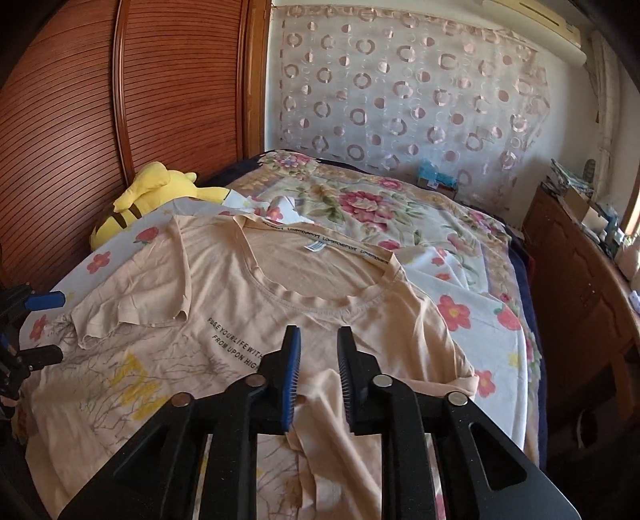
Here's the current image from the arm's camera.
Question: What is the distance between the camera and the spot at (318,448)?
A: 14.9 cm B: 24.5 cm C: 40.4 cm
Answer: A

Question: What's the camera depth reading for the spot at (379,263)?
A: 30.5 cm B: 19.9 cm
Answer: A

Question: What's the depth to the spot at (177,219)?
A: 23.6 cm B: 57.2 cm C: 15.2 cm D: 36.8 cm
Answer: D

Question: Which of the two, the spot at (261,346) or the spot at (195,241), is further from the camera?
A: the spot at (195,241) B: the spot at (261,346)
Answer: A

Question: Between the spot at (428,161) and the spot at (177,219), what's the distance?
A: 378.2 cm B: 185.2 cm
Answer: B

